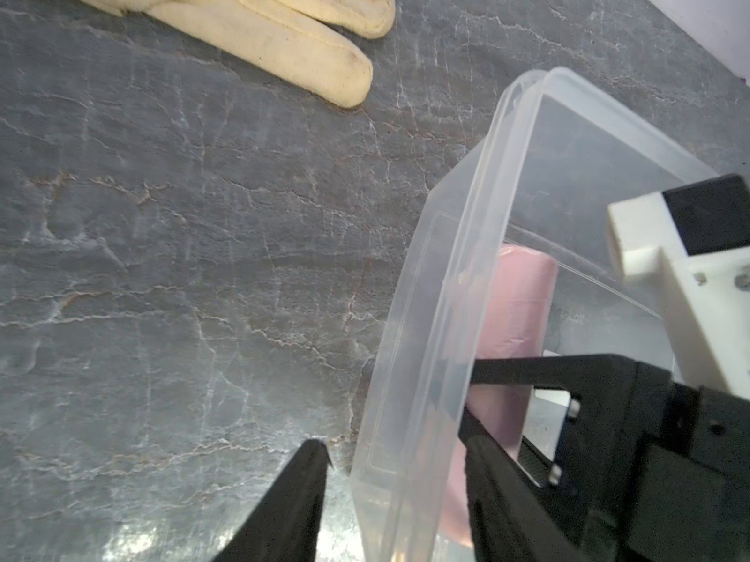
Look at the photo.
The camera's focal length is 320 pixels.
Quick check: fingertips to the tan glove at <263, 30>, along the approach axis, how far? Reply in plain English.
It's 130 millimetres.

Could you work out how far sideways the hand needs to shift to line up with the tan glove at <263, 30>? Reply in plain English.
My estimate is 63 millimetres left.

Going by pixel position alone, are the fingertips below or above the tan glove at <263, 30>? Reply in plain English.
In the picture, the fingertips are below the tan glove at <263, 30>.

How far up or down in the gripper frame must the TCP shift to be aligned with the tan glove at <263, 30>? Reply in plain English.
A correction of 120 millimetres up.

